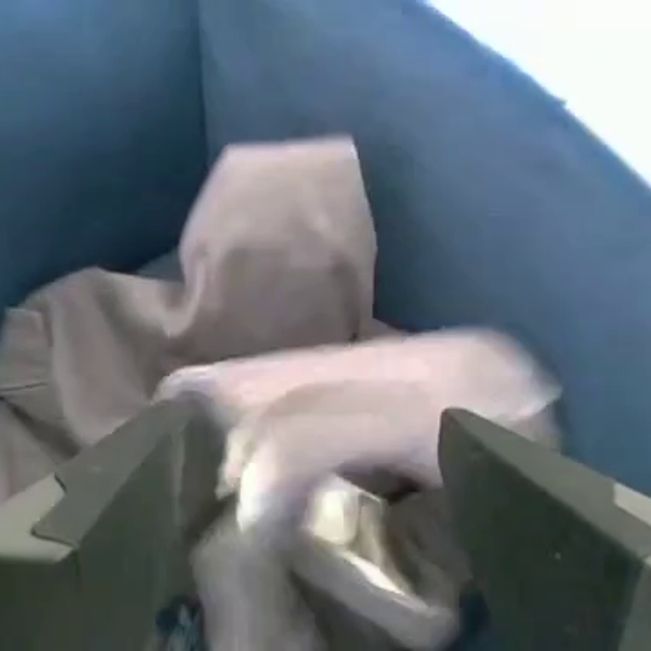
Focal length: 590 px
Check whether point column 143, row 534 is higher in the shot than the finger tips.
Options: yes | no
no

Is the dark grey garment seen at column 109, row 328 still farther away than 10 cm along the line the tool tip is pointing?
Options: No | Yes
Yes

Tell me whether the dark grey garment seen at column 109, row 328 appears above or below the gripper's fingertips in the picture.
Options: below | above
above

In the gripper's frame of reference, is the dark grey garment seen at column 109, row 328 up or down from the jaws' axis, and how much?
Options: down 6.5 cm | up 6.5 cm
down 6.5 cm

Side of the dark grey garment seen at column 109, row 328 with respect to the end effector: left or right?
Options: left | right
left

